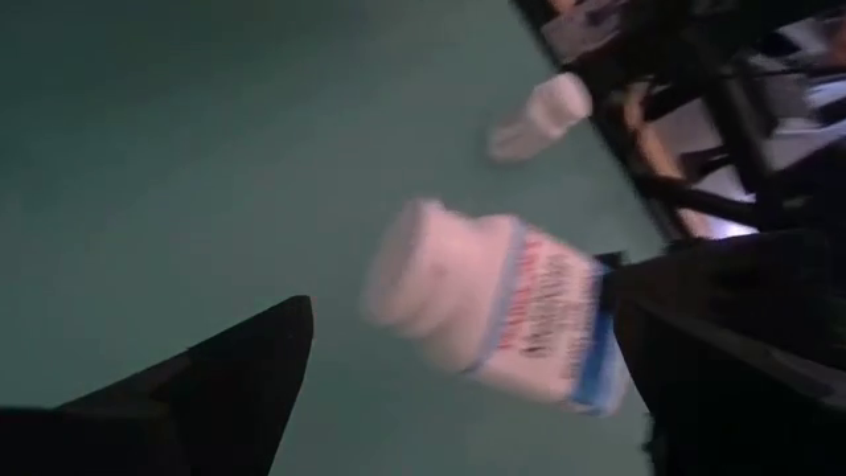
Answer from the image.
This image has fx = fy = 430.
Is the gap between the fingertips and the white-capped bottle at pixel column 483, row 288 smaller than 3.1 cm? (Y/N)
Y
